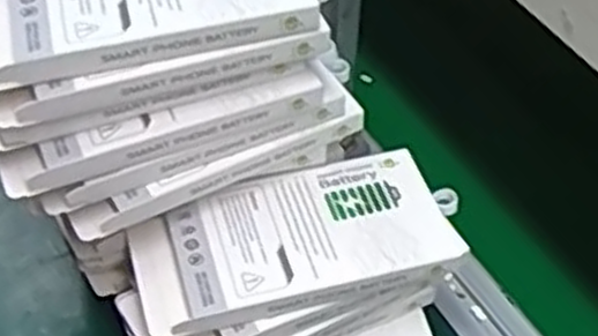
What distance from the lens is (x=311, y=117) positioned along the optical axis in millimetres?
442

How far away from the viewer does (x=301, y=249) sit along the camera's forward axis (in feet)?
1.420

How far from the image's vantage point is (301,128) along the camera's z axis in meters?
0.444

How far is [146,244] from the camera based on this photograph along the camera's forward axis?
17.83 inches

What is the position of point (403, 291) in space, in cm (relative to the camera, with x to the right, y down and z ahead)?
(5.2, 6.2, 44.8)

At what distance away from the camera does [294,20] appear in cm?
40.1

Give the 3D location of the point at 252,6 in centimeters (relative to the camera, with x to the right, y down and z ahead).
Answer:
(-2.0, -7.0, 39.9)

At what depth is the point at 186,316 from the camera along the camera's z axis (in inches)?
16.03

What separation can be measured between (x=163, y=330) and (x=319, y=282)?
7.5 centimetres

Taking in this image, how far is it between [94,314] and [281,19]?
206 millimetres

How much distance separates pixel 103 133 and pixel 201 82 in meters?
0.051

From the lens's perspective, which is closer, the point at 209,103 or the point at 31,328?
the point at 209,103

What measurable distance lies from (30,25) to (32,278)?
0.177 m

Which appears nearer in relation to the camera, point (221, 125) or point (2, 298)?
point (221, 125)

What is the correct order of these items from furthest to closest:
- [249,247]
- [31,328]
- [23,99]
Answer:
[31,328], [249,247], [23,99]

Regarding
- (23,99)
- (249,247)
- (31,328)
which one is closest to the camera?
(23,99)

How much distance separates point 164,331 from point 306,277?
0.230ft

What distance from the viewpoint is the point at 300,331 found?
0.431m

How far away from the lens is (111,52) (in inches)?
15.28

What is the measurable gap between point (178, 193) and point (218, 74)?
6.1 cm

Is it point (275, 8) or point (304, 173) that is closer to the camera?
point (275, 8)

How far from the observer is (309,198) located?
1.501 feet

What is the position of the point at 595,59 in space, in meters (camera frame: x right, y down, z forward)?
(0.126, -0.046, 0.389)
